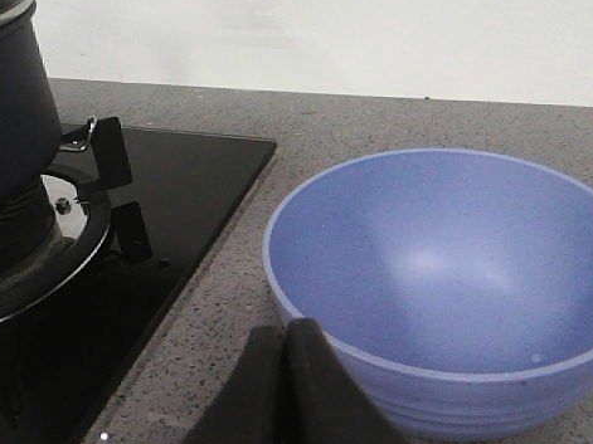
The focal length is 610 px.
Between pixel <509, 442> and pixel <197, 342>, the greater distance from the camera belongs to pixel <197, 342>.
Between pixel <295, 245> and pixel <257, 199>, the greater distance from the camera belongs to pixel <257, 199>.
Between pixel <296, 283> and pixel <161, 59>, the greater distance from the camera belongs to pixel <161, 59>.
Seen from the camera, pixel <210, 18> lies at a depth of 0.55 m.
Pixel <257, 199> lies at a distance from pixel <295, 245> of about 0.13 m.
The actual distance between pixel <161, 59> and pixel <296, 283> is close to 0.37 m.
